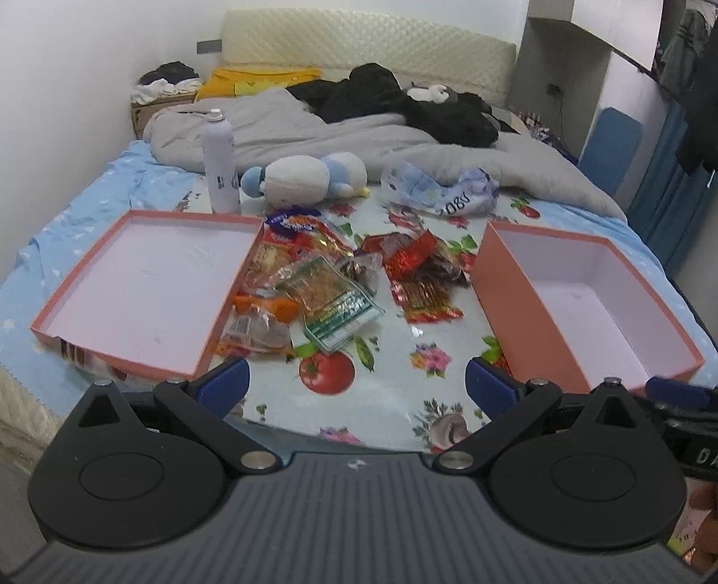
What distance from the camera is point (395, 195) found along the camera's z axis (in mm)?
736

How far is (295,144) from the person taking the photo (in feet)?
2.551

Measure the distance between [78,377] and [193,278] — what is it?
0.815ft

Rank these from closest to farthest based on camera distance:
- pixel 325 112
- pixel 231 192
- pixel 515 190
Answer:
pixel 231 192 < pixel 515 190 < pixel 325 112

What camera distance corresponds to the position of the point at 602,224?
0.839m

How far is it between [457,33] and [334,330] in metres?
2.035

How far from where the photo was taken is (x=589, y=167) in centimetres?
160.3

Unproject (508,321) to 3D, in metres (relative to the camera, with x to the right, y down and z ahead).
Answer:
(0.214, 0.056, 0.441)

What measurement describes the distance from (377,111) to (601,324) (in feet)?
2.863

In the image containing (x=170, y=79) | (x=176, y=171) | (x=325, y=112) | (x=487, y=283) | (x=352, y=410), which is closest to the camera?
(x=352, y=410)

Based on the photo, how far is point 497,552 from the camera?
0.034 meters

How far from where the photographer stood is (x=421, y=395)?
390 millimetres

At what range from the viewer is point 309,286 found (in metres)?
0.482

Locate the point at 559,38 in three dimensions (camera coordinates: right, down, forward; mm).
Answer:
(1337, -1616, 1473)

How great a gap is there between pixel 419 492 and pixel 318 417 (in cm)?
32.8

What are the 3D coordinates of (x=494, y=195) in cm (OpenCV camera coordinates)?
(33.3, -21.0, 75.5)

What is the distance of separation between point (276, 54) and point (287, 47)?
0.080m

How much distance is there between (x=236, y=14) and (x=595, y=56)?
2.198 meters

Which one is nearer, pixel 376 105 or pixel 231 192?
pixel 231 192

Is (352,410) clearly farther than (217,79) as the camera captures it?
No

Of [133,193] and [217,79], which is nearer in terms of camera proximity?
[133,193]

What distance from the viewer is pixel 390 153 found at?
29.65 inches

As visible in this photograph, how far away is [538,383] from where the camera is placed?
9.2 cm
